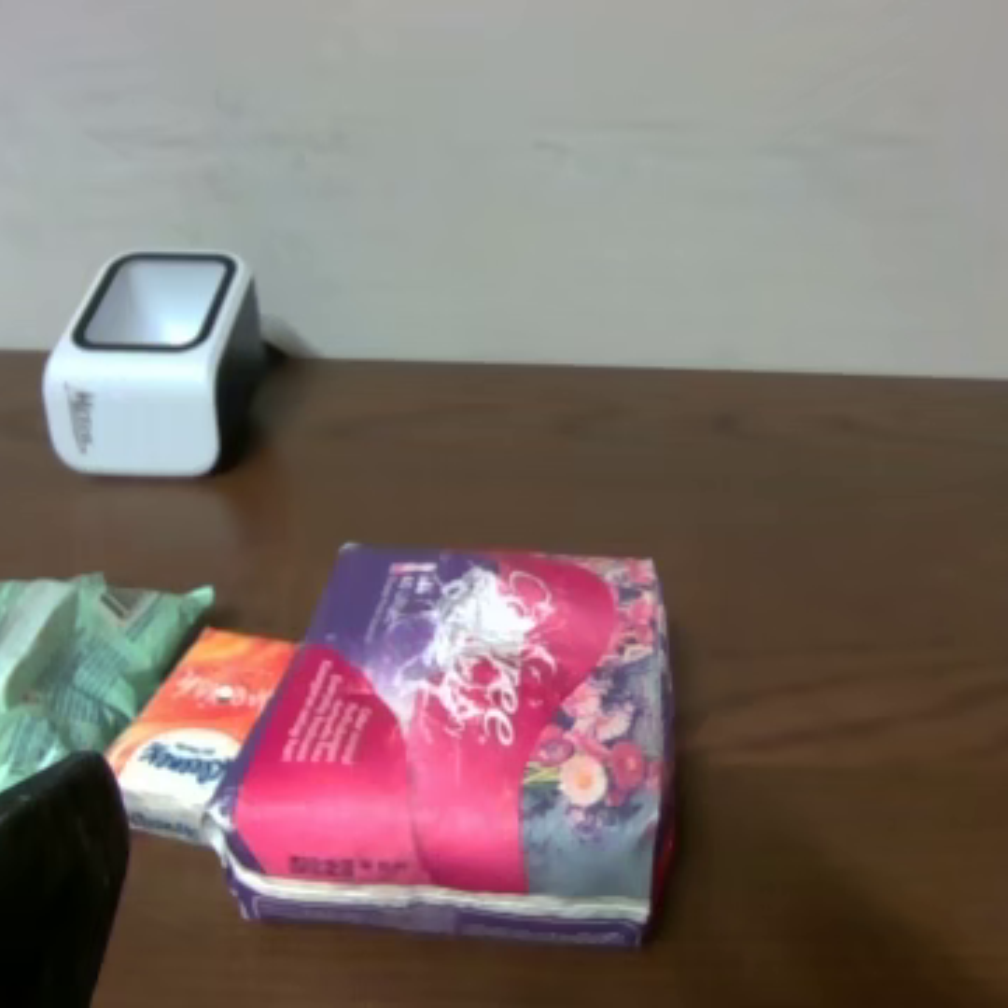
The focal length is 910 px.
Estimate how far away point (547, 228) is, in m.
0.55
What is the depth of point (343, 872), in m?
0.24
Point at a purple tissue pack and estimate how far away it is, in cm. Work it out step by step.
Location: (463, 732)
Edge pixels: (247, 732), (672, 754)
Apparent size = √((672 - 247)² + (754 - 732)²) = 426 px
Physical size ≈ 11.6 cm
Depth = focal length · physical size / apparent size = 910 · 11.6 / 426 = 24.8 cm
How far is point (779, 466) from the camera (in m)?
0.49
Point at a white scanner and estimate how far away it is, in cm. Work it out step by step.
Location: (149, 357)
Edge pixels: (46, 364), (264, 364)
Apparent size = 264 - 46 = 218 px
Physical size ≈ 11.2 cm
Depth = focal length · physical size / apparent size = 910 · 11.2 / 218 = 46.8 cm
